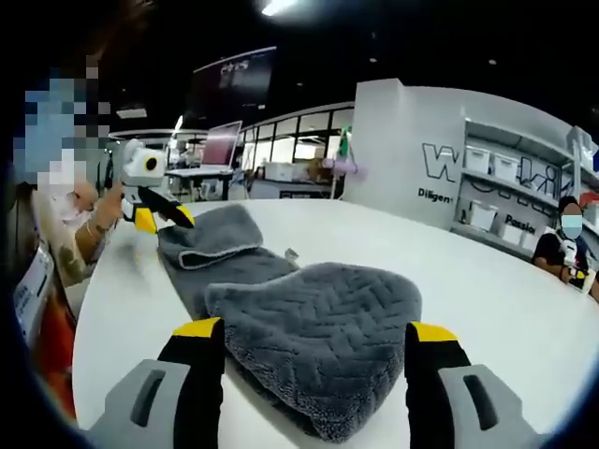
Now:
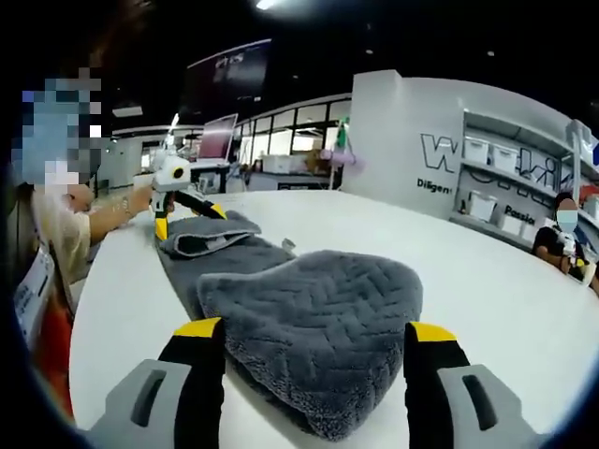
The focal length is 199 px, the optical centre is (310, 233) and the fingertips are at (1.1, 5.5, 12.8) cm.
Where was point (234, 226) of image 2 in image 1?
[237, 236]
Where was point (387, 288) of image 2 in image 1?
[389, 300]
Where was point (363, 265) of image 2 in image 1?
[365, 277]
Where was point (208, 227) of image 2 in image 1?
[212, 235]
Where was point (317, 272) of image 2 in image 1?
[320, 284]
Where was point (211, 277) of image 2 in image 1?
[218, 287]
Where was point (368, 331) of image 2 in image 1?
[370, 342]
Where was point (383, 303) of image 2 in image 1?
[384, 315]
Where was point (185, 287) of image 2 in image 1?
[192, 295]
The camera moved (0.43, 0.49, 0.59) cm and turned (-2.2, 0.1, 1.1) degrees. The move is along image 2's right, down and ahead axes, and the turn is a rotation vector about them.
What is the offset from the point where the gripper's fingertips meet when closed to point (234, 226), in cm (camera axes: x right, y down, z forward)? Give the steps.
Match in image 1: (237, 236)
Lens distortion: small
With the camera's turn undone = (237, 236) rotated by (2.2, -0.1, -1.1) degrees = (237, 230)
Parallax in y = 230 − 226 = 4 px, too small to triangulate
Depth ≈ 29.3 cm
Right of the camera ≈ -11.8 cm
Down from the camera ≈ -1.0 cm
Offset = (right, down, depth) − fingertips = (-11.8, -1.0, 29.3) − (1.1, 5.5, 12.8) = (-12.9, -6.5, 16.5) cm
Between the fingers? no
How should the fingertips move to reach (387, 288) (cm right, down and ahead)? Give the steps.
Match in image 1: (389, 300)
Lens distortion: small
With the camera's turn undone = (389, 300) rotated by (2.2, -0.1, -1.1) degrees = (389, 290)
Parallax in x = 389 − 387 = 2 px, too small to triangulate
Depth ≈ 16.2 cm
Right of the camera ≈ 6.9 cm
Down from the camera ≈ 4.9 cm
Offset = (right, down, depth) − fingertips = (6.9, 4.9, 16.2) − (1.1, 5.5, 12.8) = (5.8, -0.6, 3.4) cm
Between the fingers? no
